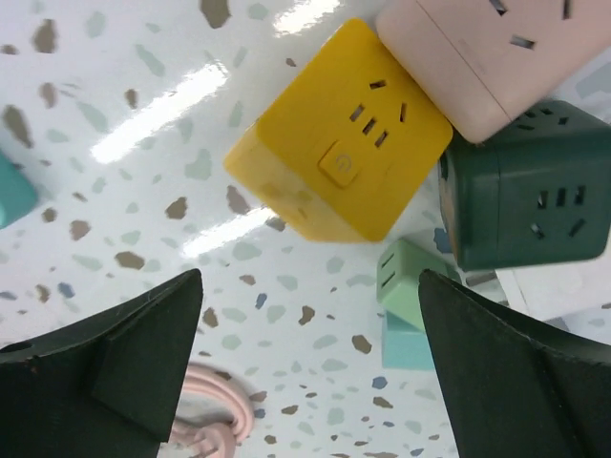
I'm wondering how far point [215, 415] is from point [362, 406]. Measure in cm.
Close to 14.0 centimeters.
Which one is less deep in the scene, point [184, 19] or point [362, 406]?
Point [184, 19] is nearer.
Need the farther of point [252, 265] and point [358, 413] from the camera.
Point [358, 413], it's more distant.
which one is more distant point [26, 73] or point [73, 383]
Farther: point [26, 73]
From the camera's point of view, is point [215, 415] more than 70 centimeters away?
No
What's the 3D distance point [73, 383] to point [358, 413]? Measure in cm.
About 29.3 centimeters apart.
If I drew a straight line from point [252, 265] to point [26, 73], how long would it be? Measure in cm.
It's about 16.3 centimeters.
